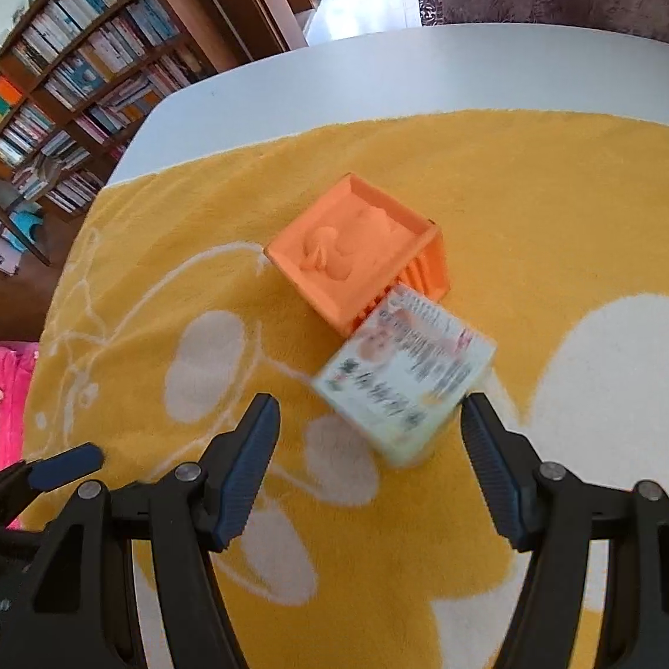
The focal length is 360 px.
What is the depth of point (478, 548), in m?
0.12
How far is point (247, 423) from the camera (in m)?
0.10
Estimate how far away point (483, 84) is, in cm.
22.9
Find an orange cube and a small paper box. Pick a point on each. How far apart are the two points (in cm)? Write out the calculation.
Orange cube: pixel (359, 258), depth ≈ 13.5 cm
Small paper box: pixel (406, 370), depth ≈ 11.8 cm
Difference in the image plane ≈ 4.2 cm
Depth difference = 13.5 - 11.8 = 1.7 cm
Straight-line distance = √(difference in the image plane² + depth difference²) = √(4.2² + 1.7²) = 4.5 cm
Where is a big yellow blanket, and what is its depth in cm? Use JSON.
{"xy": [523, 211], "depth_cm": 17.8}
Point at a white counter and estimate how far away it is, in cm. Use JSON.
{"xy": [435, 64], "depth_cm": 25.3}
